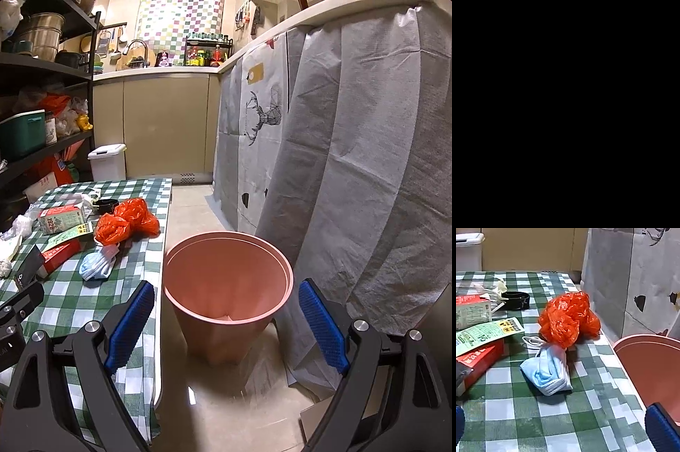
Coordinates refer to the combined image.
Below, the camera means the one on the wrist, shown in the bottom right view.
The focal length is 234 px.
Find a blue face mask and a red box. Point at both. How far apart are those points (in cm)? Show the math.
Blue face mask: at (550, 371), depth ≈ 27.5 cm
Red box: at (481, 360), depth ≈ 28.7 cm
Gap in the image plane ≈ 8.8 cm
Depth gap = 28.7 − 27.5 = 1.2 cm
Total distance = √(gap in the image plane² + depth gap²) = √(8.8² + 1.2²) = 8.9 cm
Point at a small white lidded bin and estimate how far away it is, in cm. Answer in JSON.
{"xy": [462, 252], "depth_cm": 98.6}
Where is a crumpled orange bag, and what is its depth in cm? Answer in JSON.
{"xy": [569, 320], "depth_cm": 32.4}
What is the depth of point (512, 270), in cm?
136.0
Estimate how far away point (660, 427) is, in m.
0.09
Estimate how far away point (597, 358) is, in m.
0.34
